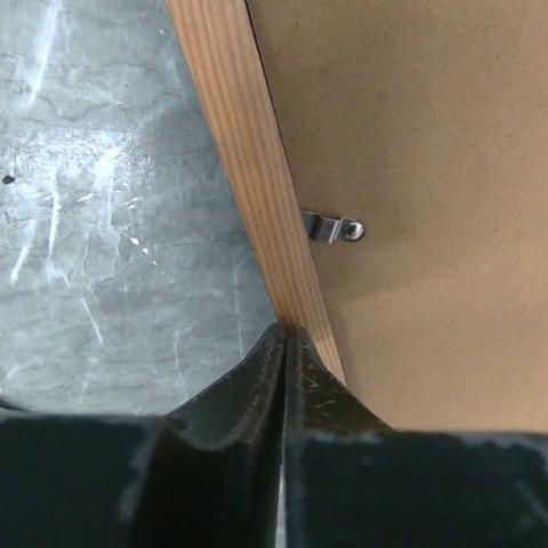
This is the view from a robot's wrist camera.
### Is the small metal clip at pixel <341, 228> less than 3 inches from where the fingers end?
Yes.

